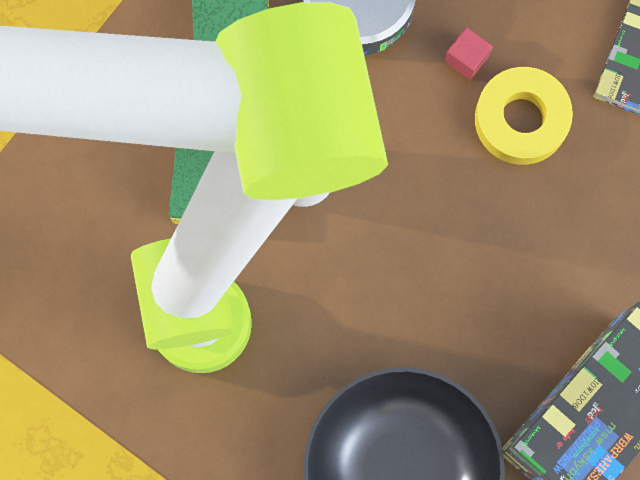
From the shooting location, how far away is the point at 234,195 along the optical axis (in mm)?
597

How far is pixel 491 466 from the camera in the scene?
3.195 ft

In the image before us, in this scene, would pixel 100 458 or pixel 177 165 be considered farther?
pixel 100 458

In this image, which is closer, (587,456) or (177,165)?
(587,456)

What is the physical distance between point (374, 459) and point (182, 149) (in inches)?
10.38

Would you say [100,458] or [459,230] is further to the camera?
[100,458]

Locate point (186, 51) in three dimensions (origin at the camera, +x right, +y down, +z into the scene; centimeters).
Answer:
(-5.0, -7.1, 52.9)

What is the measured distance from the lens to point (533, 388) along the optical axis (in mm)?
1014

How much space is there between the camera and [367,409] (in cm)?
99.9

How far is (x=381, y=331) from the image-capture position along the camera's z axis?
1.02 meters

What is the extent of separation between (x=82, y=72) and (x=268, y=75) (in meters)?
0.08

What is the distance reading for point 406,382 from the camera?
0.99 metres

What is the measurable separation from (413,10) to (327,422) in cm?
31.3

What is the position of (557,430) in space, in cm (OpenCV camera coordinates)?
(15.8, 12.7, 92.9)

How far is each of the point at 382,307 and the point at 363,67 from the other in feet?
1.68

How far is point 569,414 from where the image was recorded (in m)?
0.93

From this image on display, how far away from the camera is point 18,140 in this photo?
41.36 inches

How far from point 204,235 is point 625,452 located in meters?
0.39

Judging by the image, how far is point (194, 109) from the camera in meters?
0.52

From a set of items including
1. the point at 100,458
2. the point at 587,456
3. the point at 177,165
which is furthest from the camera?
the point at 100,458

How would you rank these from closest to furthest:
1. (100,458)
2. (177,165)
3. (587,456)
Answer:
(587,456)
(177,165)
(100,458)

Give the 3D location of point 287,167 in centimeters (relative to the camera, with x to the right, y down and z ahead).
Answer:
(-1.2, -2.6, 50.2)

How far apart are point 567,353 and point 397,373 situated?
0.438 feet
